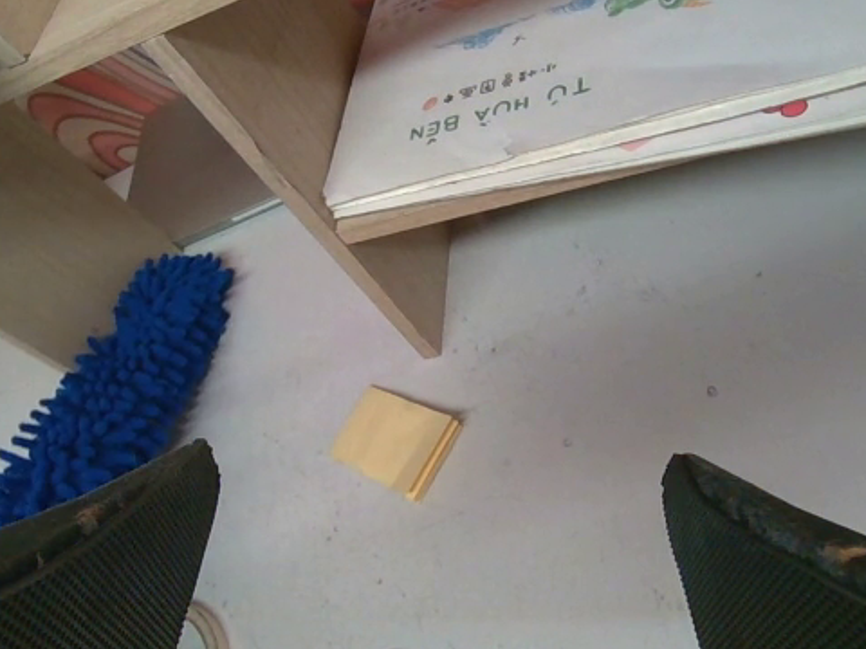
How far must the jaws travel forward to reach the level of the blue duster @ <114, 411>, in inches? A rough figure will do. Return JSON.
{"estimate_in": 8}

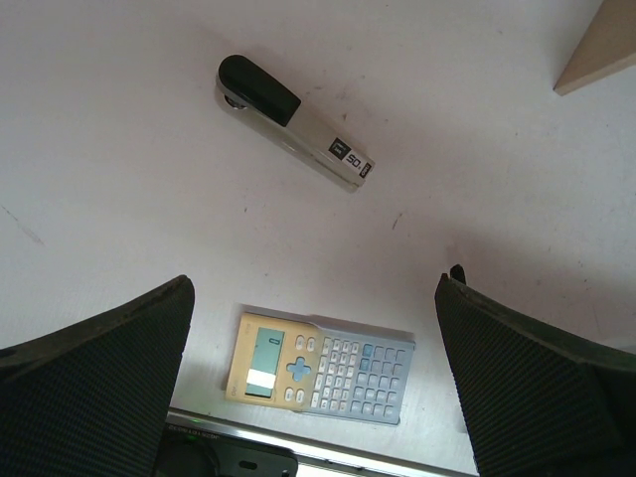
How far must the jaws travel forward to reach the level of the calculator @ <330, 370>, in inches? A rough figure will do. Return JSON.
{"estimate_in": 2}

